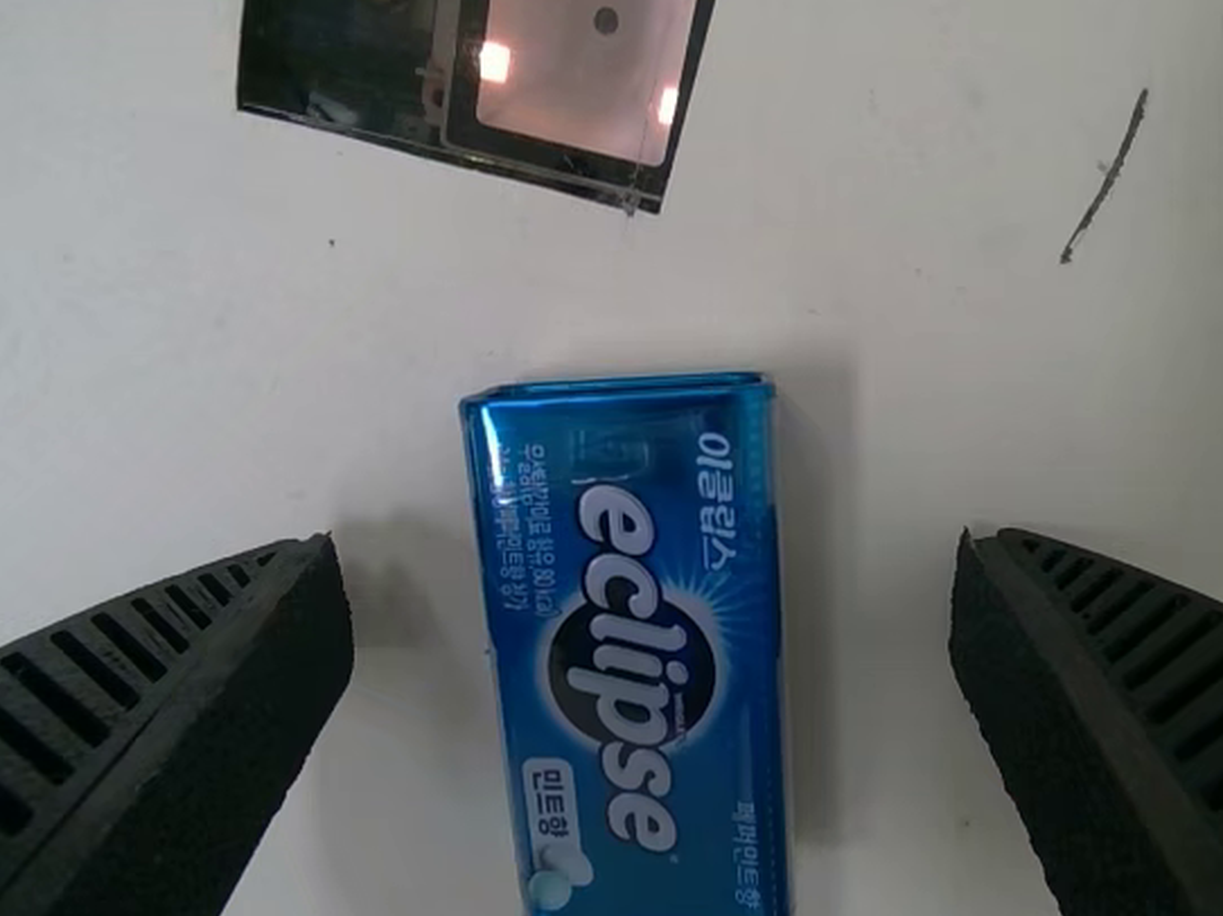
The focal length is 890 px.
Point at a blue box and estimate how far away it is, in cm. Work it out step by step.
Location: (626, 520)
Edge pixels: (497, 671), (779, 656)
Span in pixels = √((779 - 497)² + (671 - 656)²) = 282 px
True span ≈ 3.6 cm
Distance = focal length × true span / span in pixels = 890 × 3.6 / 282 = 11.4 cm
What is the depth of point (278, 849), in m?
0.142
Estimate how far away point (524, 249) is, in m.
0.114
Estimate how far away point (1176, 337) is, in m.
0.109
